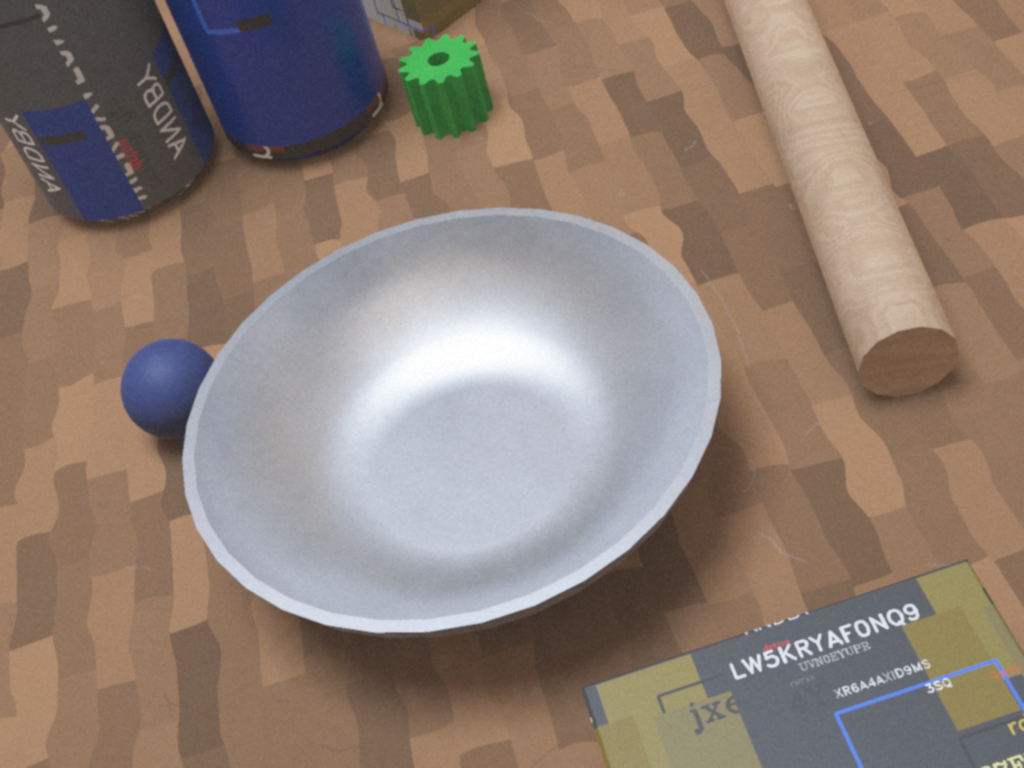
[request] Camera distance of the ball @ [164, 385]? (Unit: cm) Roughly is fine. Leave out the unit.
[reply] 36
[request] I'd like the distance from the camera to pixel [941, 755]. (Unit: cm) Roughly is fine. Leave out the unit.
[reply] 25
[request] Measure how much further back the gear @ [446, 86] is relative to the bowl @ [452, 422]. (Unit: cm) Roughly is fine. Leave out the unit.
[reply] 8
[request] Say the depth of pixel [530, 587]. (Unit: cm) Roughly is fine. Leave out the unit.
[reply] 31
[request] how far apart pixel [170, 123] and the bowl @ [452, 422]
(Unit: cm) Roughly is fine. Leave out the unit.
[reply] 16
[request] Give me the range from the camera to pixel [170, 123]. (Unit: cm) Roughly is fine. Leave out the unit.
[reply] 44
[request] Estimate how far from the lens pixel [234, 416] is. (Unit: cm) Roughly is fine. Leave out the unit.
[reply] 35
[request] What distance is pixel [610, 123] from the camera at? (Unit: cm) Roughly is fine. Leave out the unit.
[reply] 44
